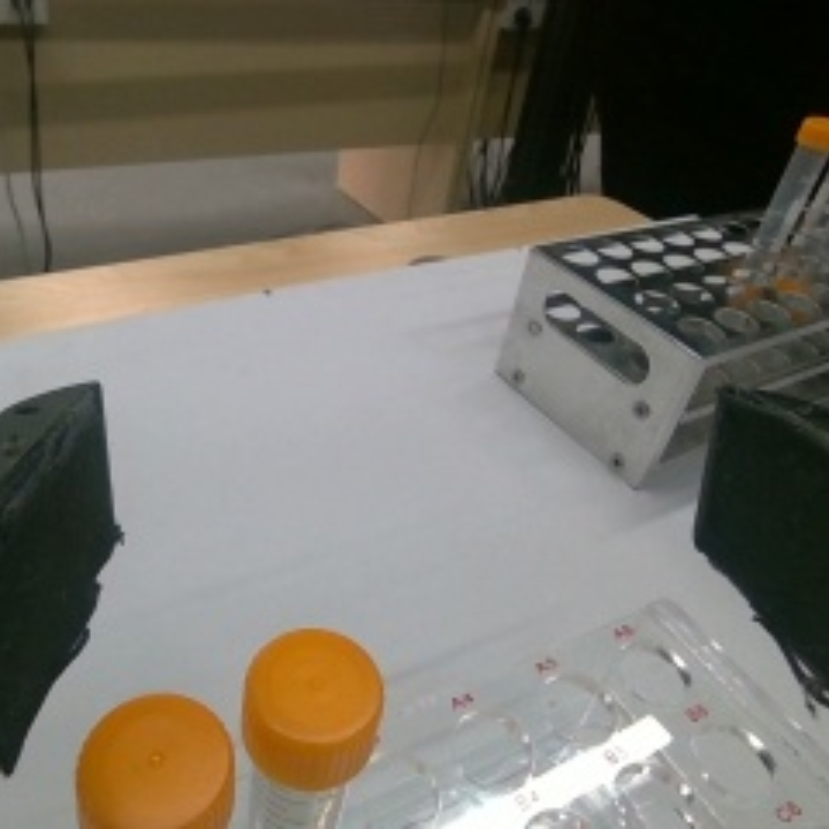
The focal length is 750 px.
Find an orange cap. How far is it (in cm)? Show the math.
Location: (157, 761)
Endpoints: (81, 761), (233, 761)
Size in the image = 233 − 81 = 152 px
Physical size ≈ 2.0 cm
Depth = focal length × physical size ÷ size in the image = 750 × 2.0 ÷ 152 = 9.9 cm
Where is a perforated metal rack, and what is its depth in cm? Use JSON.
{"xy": [630, 336], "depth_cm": 32.1}
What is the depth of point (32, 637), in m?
0.078
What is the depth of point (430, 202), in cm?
202.0
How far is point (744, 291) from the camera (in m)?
0.343
